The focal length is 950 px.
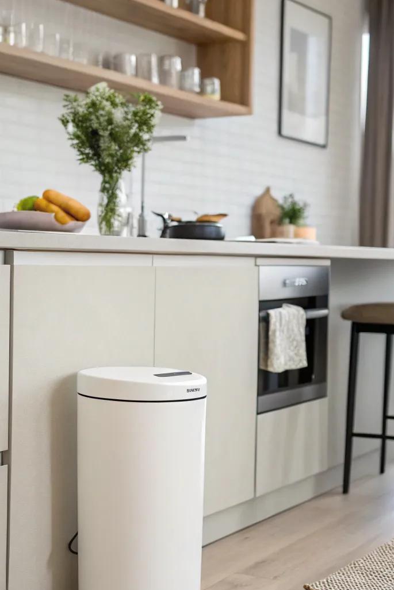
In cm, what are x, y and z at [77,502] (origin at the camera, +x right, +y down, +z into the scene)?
(-30, 52, 234)

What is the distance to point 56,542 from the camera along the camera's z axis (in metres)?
2.29

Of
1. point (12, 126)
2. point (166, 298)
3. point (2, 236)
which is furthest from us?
point (12, 126)

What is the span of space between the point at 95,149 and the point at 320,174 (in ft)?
11.3

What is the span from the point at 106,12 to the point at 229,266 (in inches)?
70.8

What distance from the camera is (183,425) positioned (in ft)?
7.18

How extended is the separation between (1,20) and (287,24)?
8.00ft

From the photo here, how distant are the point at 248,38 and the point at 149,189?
2.99 feet

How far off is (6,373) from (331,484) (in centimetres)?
210

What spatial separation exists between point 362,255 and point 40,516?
1932 mm

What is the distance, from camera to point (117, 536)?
2165mm

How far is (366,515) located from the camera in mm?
3428

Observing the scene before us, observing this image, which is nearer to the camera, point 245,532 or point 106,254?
point 106,254

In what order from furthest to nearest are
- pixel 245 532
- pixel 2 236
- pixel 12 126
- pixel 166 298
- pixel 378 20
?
1. pixel 378 20
2. pixel 12 126
3. pixel 245 532
4. pixel 166 298
5. pixel 2 236

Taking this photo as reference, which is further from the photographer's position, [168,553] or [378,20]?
[378,20]

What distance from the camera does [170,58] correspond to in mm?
4325

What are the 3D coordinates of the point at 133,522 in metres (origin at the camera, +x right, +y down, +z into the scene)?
(-0.14, 0.52, 2.15)

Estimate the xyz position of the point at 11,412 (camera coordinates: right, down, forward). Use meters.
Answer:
(-0.42, 0.27, 2.13)

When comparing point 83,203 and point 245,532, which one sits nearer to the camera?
point 245,532

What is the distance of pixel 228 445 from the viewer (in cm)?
301

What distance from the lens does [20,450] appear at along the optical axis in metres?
2.16

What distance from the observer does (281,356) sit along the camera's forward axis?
3.23m

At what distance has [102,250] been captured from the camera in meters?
2.39
